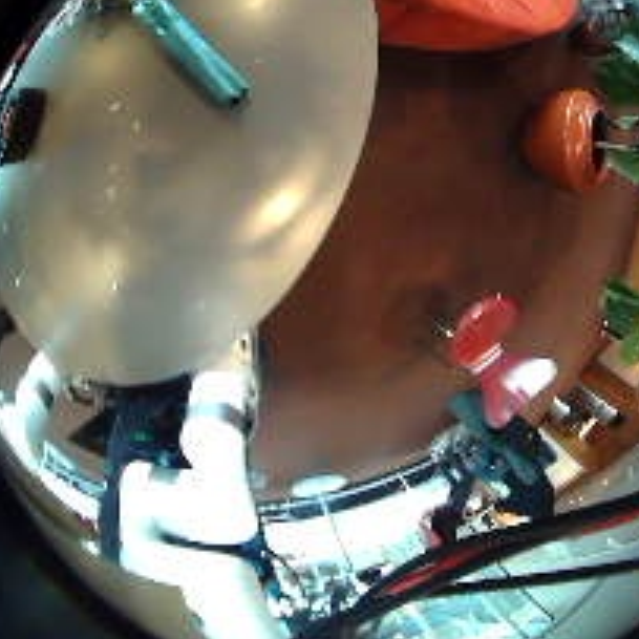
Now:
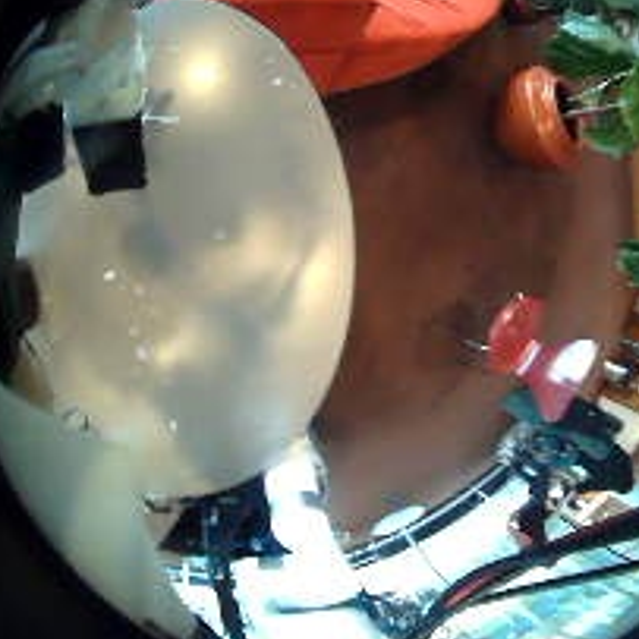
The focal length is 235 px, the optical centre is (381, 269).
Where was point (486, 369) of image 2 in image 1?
[444, 359]
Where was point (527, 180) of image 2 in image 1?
[539, 196]
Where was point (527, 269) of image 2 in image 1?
[512, 278]
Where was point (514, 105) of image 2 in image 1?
[551, 117]
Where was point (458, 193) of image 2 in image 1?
[470, 181]
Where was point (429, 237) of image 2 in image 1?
[430, 213]
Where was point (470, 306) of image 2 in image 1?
[447, 297]
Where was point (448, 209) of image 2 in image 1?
[456, 193]
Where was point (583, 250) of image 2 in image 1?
[570, 283]
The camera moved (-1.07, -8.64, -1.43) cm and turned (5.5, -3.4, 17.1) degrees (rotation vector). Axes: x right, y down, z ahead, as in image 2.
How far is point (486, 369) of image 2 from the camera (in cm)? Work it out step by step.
In image 1: (444, 359)
Lens distortion: too large to triangulate
Depth ~ 170.5 cm
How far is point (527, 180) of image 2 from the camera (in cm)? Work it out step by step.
In image 1: (539, 196)
Lens distortion: too large to triangulate
Depth ~ 159.1 cm
